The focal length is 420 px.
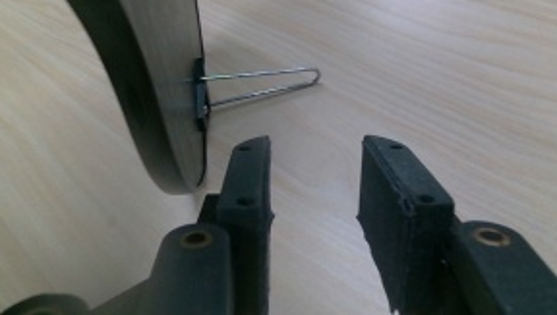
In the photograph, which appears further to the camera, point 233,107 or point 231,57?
point 231,57

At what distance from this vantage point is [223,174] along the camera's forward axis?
236mm

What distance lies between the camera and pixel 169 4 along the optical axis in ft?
0.555

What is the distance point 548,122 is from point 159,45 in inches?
7.62

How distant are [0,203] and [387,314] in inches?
9.17

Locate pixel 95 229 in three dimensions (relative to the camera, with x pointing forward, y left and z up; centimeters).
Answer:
(23.2, 10.0, -3.9)

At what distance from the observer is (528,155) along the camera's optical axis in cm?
20.4

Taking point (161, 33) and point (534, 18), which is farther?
point (534, 18)

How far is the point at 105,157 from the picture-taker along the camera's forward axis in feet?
0.855

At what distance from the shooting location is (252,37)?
297mm

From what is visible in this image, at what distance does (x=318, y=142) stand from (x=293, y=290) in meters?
0.083

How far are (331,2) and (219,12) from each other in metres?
0.087

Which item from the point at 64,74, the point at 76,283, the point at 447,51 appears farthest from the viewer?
the point at 64,74

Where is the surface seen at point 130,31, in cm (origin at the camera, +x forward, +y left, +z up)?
(9.8, 3.5, 3.0)

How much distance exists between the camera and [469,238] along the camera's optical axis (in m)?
0.069

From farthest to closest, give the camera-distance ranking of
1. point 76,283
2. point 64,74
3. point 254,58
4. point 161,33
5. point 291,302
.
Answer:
1. point 64,74
2. point 254,58
3. point 76,283
4. point 291,302
5. point 161,33

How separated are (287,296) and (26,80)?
0.271 meters

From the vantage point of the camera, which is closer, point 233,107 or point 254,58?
point 233,107

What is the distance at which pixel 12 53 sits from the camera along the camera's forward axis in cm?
35.0

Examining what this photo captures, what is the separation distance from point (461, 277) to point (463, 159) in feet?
0.513

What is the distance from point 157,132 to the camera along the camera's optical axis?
139 mm

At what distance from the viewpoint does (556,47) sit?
0.779 feet

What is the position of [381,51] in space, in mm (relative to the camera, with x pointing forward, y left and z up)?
(264, -65, 67)
